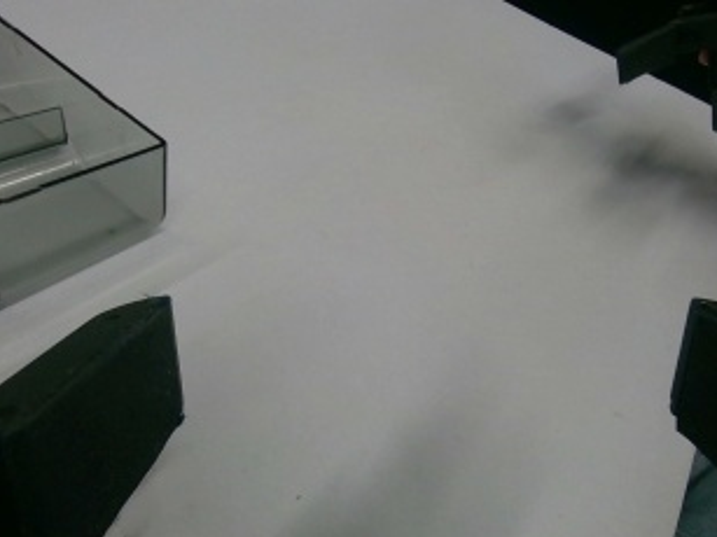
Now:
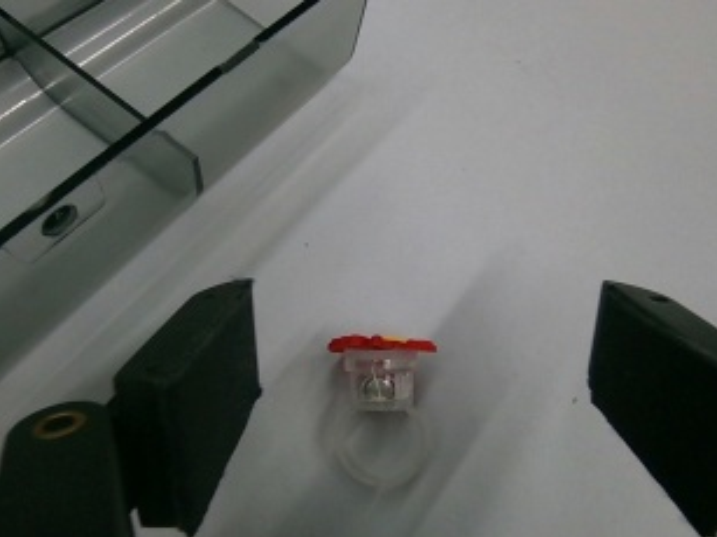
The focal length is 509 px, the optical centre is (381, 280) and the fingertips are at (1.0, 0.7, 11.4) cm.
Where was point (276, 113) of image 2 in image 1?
[92, 248]
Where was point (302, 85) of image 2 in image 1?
[124, 231]
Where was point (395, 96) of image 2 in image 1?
[211, 247]
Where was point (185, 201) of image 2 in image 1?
out of view
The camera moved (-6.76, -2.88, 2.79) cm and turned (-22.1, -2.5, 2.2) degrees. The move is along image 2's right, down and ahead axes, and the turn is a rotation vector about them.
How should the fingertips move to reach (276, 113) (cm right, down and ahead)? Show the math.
Match in image 1: (92, 248)
Lens distortion: small
With the camera's turn undone = (92, 248) rotated by (22.1, 2.5, -2.2) degrees = (89, 51)
Shift in x = 89 - 276 = -187 px
Pixels from centre = 89 - 381 = -292 px
Depth = (focal length * move right - pixels from centre * move ahead) / shift = (509 * (-6.76) - (-292) * 2.79) / (-187) = (-3440.84 - (-814.68)) / (-187) = -2626.16 / (-187) = 14.0 cm
Right of the camera = (x - centre x) * depth / focal length = (276 - 381) * 14.0 / 509 = -2.9 cm
Down from the camera = (y - centre y) * depth / focal length = (113 - 280) * 14.0 / 509 = -4.6 cm
Offset = (right, down, depth) - fingertips = (-2.9, -4.6, 14.0) - (1.0, 0.7, 11.4) = (-3.9, -5.3, 2.6) cm
Between the fingers? no
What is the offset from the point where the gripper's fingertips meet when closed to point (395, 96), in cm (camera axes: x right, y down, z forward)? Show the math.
Match in image 1: (211, 247)
Lens distortion: small
With the camera's turn undone = (211, 247) rotated by (22.1, 2.5, -2.2) degrees = (214, 43)
Shift in x = 214 - 395 = -181 px
Pixels from centre = 214 - 381 = -167 px
Depth = (focal length * move right - pixels from centre * move ahead) / shift = (509 * (-6.76) - (-167) * 2.79) / (-181) = (-3440.84 - (-465.93)) / (-181) = -2974.91 / (-181) = 16.4 cm
Right of the camera = (x - centre x) * depth / focal length = (395 - 381) * 16.4 / 509 = 0.5 cm
Down from the camera = (y - centre y) * depth / focal length = (96 - 280) * 16.4 / 509 = -5.9 cm
Offset = (right, down, depth) - fingertips = (0.5, -5.9, 16.4) - (1.0, 0.7, 11.4) = (-0.5, -6.6, 5.0) cm
Between the fingers? no
